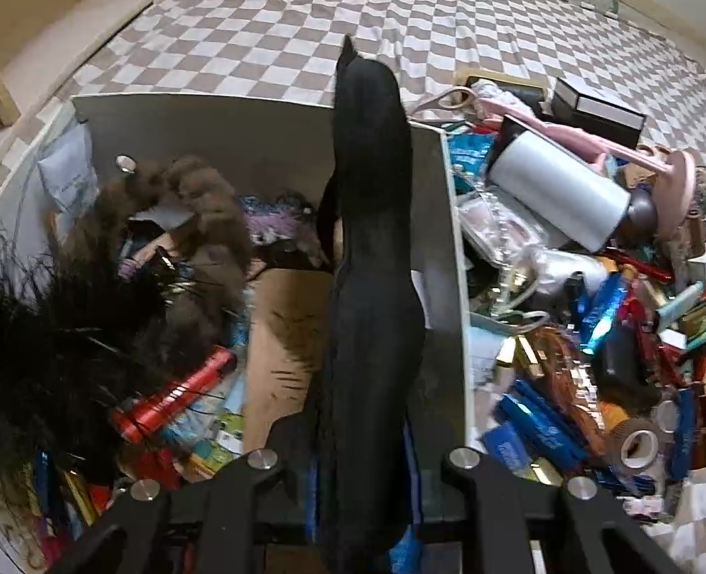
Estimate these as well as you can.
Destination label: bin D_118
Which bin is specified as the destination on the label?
The specified destination is bin D_118.
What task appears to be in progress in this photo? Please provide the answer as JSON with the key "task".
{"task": "sorting or moving assorted small items between a box and a pile beside it"}
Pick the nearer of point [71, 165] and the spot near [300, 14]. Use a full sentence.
Checking point [71, 165] against the spot near [300, 14], the one with less depth is point [71, 165].
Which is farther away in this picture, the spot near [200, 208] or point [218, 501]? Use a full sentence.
Between the spot near [200, 208] and point [218, 501], the more distant from the lens is the spot near [200, 208].
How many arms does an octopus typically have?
An octopus typically has eight arms.
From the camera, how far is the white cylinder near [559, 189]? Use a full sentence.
The estimated depth of the white cylinder near [559, 189] from the camera is 274 mm.
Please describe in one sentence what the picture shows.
The picture shows a dark gripper holding a black, elongated object above an open box of assorted items, with a cluttered pile of further items beside it on a checkered cloth.
